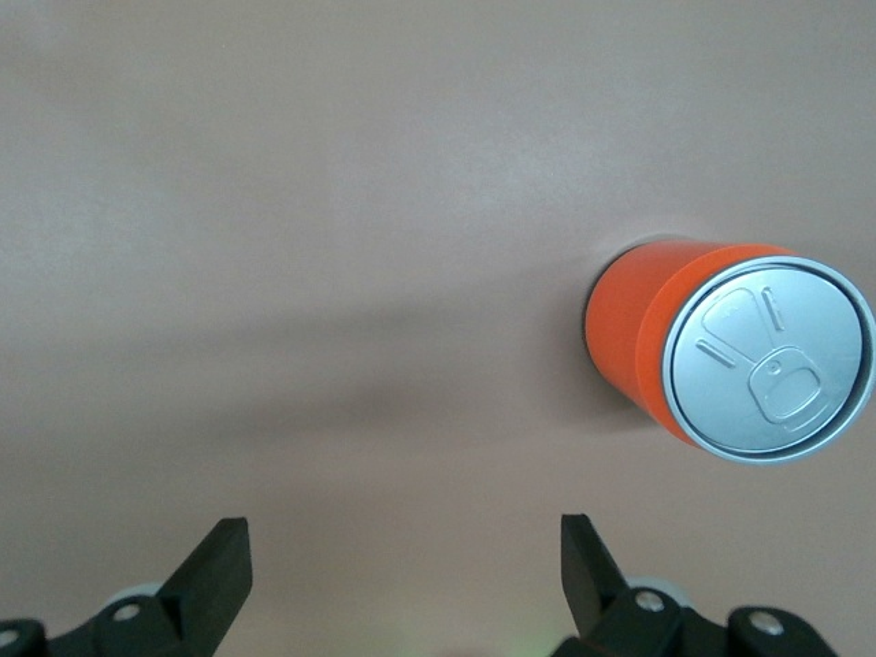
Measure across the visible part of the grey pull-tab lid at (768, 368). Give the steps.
Physical size ≈ 16.2 cm
Endpoints: (765, 462), (772, 258)
Apparent size = √((772 − 765)² + (462 − 258)²) = 204 px
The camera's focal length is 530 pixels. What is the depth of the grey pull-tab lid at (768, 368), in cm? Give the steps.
Distance = focal length × physical size ÷ apparent size = 530 × 16.2 ÷ 204 = 42.1 cm
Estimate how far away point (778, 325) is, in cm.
39.8
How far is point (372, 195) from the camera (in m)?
0.582
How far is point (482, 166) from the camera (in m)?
0.575
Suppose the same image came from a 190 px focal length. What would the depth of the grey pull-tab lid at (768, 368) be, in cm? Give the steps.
Distance = focal length × physical size ÷ apparent size = 190 × 16.2 ÷ 204 = 15.1 cm
